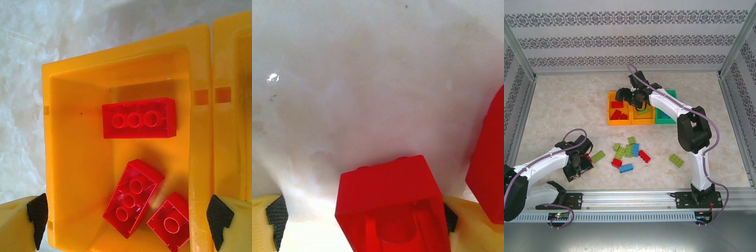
Operator: Depth estimate for the red brick at <391, 209>, please.
Robot: Its depth is about 2.5 inches.
